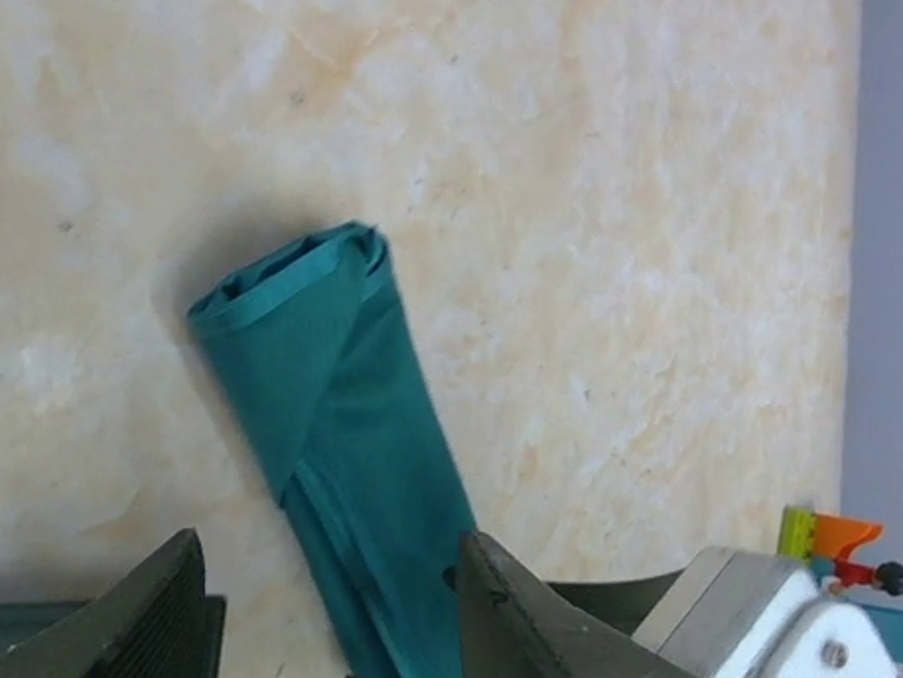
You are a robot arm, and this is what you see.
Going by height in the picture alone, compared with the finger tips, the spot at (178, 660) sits lower.
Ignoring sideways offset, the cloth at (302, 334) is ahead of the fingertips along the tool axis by 13 centimeters.
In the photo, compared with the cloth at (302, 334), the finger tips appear lower.
